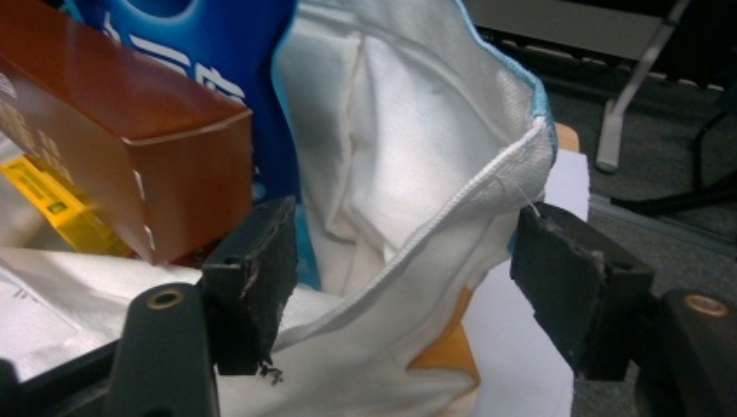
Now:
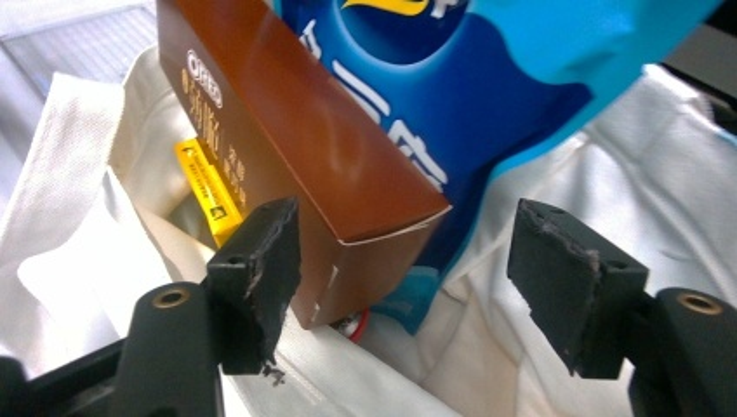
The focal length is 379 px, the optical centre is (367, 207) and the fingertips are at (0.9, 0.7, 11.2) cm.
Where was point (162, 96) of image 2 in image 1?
out of view
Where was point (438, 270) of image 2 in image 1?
[301, 204]
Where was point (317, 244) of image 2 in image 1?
[115, 159]
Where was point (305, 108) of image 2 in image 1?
[102, 73]
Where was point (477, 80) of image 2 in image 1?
out of view
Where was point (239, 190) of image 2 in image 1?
[63, 171]
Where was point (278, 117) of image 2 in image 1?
[73, 82]
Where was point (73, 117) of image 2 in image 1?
out of view
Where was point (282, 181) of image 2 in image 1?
[84, 130]
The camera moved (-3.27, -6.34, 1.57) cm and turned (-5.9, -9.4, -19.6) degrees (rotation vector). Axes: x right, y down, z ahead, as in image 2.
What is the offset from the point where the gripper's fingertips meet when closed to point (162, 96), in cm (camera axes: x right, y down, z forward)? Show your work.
Same point in image 1: out of view, so can't triangulate
Depth ≈ 23.7 cm
Right of the camera = (x − centre x) × depth ÷ focal length = (162 − 367) × 23.7 ÷ 379 = -12.8 cm
Down from the camera = (y − centre y) × depth ÷ focal length = (96 − 207) × 23.7 ÷ 379 = -6.9 cm
Offset = (right, down, depth) − fingertips = (-12.8, -6.9, 23.7) − (0.9, 0.7, 11.2) = (-13.7, -7.6, 12.5) cm
Between the fingers? no
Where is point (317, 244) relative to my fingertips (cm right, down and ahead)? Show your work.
Same point in image 1: (115, 159)
Lens distortion: small
Corrected for the turn = (115, 159) rotated by (5.9, 9.4, 19.6) degrees = (224, 57)
Parallax in y = 57 − 244 = -187 px
Pixels from centre = 57 − 207 = -150 px
Depth = (focal length × move down − pixels from centre × move ahead) ÷ parallax = (379 × (-6.34) − (-150) × 1.57) ÷ (-187) = (-2402.86 − (-235.5)) ÷ (-187) = -2167.36 ÷ (-187) = 11.6 cm
Right of the camera = (x − centre x) × depth ÷ focal length = (317 − 367) × 11.6 ÷ 379 = -1.5 cm
Down from the camera = (y − centre y) × depth ÷ focal length = (244 − 207) × 11.6 ÷ 379 = 1.1 cm
Offset = (right, down, depth) − fingertips = (-1.5, 1.1, 11.6) − (0.9, 0.7, 11.2) = (-2.4, 0.4, 0.4) cm
Between the fingers? maybe
